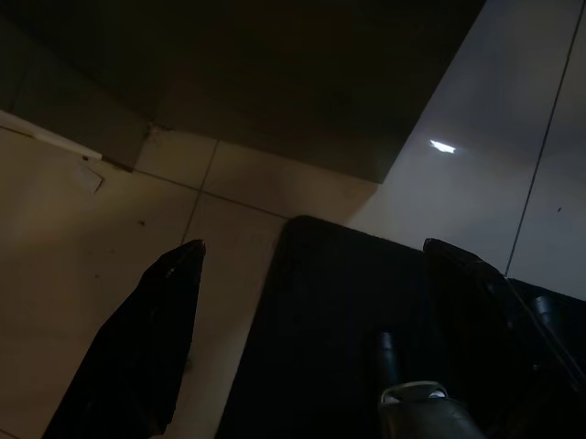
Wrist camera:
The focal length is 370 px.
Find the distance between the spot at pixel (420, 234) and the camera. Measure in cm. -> Approx. 68 cm
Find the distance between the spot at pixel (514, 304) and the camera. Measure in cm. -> Approx. 7 cm
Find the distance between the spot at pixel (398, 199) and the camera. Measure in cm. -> Approx. 70 cm
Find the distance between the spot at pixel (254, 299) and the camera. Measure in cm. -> Approx. 72 cm
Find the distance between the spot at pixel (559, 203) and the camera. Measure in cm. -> Approx. 66 cm
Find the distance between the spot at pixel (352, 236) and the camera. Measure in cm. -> Approx. 70 cm
